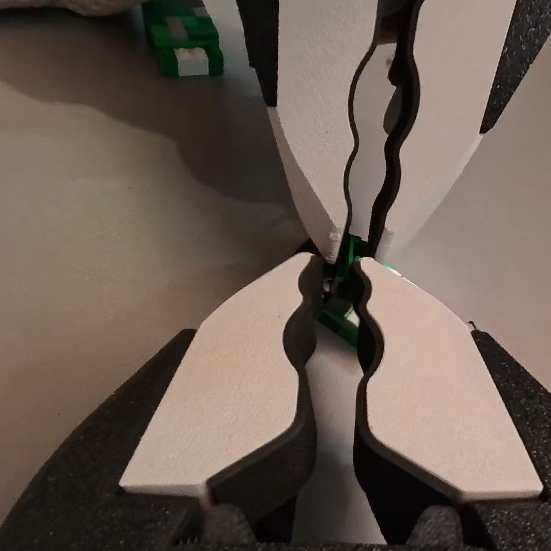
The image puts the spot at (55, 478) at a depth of 68 millimetres.
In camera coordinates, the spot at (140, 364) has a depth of 155 millimetres.
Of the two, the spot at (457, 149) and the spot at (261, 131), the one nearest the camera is the spot at (457, 149).
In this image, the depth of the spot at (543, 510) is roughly 54 millimetres.
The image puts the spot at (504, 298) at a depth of 186 millimetres.
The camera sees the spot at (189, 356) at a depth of 90 millimetres.
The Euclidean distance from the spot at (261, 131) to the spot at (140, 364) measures 132 millimetres.
